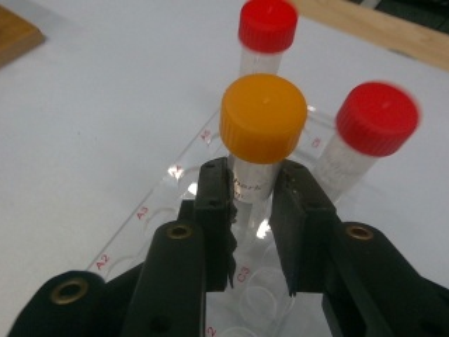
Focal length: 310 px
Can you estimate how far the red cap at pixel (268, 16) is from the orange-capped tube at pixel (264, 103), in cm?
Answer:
6.3 cm
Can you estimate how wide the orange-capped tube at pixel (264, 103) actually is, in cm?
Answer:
1.5 cm
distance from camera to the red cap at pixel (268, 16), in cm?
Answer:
10.6 cm
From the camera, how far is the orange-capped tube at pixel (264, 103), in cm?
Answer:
5.9 cm
